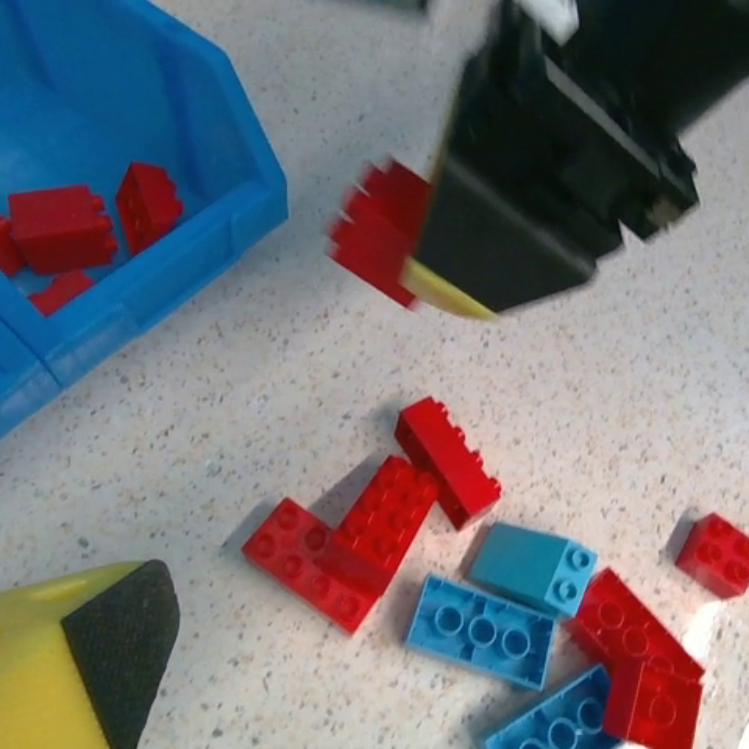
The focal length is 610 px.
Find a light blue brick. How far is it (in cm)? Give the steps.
Location: (543, 570)
Edge pixels: (483, 546), (585, 587)
Size in pixels = √((585 - 483)² + (587 - 546)²) = 110 px
Real size ≈ 5.4 cm
Distance from the camera = focal length × real size / size in pixels = 610 × 5.4 / 110 = 29.9 cm
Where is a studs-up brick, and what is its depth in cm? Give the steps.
Location: (484, 632)
Edge pixels: (417, 609), (548, 656)
Size in pixels = √((548 - 417)² + (656 - 609)²) = 139 px
Real size ≈ 6.3 cm
Distance from the camera = focal length × real size / size in pixels = 610 × 6.3 / 139 = 27.6 cm
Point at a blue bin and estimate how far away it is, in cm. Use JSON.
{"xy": [78, 89], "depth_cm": 38.0}
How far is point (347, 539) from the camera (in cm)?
26.1
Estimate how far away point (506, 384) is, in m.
0.363
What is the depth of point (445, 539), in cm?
31.1
